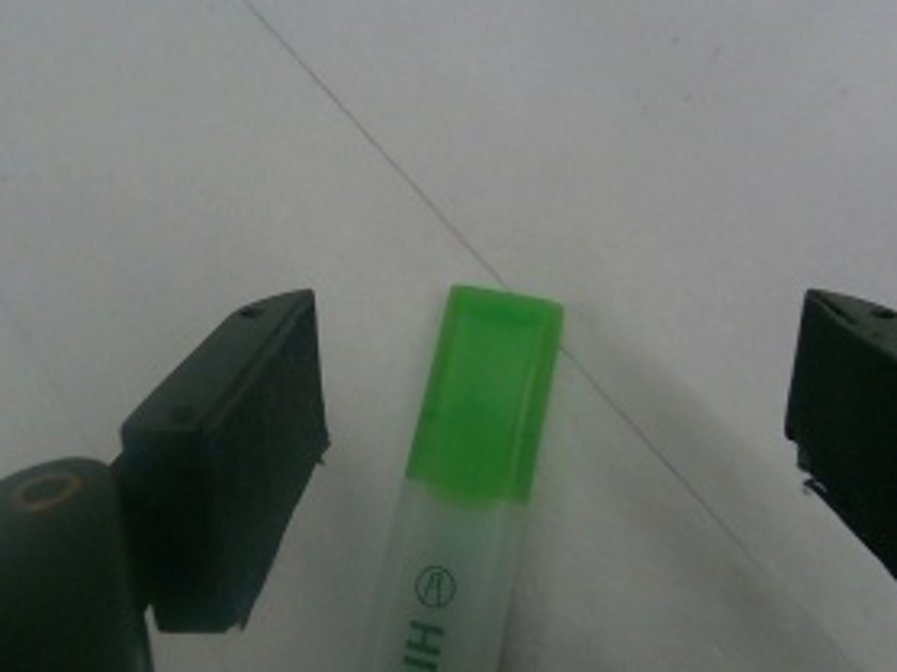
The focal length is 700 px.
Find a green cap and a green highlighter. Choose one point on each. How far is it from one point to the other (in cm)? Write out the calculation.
Green cap: pixel (477, 432), depth ~ 13.0 cm
Green highlighter: pixel (451, 570), depth ~ 12.4 cm
Gap in the image plane ~ 2.4 cm
Depth gap = 13.0 - 12.4 = 0.6 cm
Total distance = sqrt(gap in the image plane**2 + depth gap**2) = sqrt(2.4**2 + 0.6**2) = 2.5 cm
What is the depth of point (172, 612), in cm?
6.9
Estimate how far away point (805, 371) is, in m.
0.10
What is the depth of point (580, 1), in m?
0.17
